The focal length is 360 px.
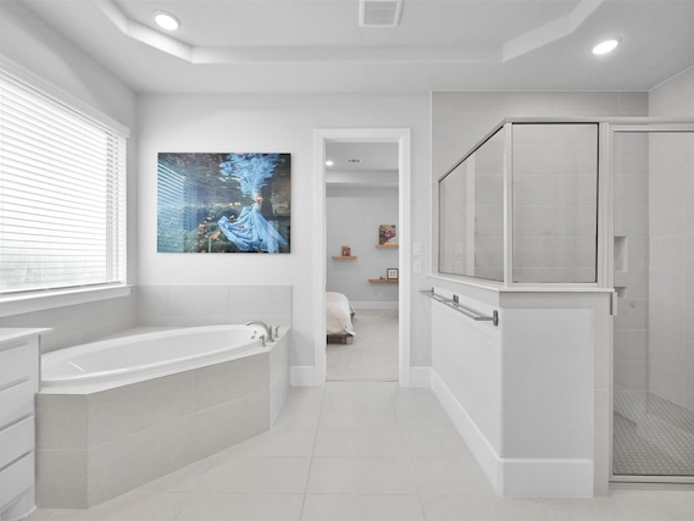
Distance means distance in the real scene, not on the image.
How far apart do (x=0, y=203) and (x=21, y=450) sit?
1249 mm

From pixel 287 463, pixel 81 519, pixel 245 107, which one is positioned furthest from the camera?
pixel 245 107

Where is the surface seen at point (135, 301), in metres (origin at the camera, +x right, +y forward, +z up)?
(-1.79, 3.01, -0.35)

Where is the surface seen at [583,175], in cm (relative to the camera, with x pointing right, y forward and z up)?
(113, 171, 41)

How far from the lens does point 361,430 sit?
227 centimetres

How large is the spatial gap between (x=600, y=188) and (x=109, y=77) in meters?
3.30

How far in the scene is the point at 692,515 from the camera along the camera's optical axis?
60.0 inches

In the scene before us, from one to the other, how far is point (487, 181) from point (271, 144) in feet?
5.97

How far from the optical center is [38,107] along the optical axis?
2088 millimetres

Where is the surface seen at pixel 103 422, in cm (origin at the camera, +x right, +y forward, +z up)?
(-109, 159, -73)

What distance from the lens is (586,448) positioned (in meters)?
1.65

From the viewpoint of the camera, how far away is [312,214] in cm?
303

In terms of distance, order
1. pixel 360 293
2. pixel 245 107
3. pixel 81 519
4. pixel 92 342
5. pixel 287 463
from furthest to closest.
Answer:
pixel 360 293 > pixel 245 107 > pixel 92 342 > pixel 287 463 > pixel 81 519

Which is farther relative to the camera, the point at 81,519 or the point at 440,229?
the point at 440,229

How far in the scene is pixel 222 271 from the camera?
3036 mm

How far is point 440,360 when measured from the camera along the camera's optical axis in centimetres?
275

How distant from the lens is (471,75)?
2.68 meters

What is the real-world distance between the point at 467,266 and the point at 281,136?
1.87 metres

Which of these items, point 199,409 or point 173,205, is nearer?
point 199,409

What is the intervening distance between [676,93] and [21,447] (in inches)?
174

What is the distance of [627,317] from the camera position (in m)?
1.67

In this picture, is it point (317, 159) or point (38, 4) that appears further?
point (317, 159)

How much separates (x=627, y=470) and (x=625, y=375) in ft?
1.54
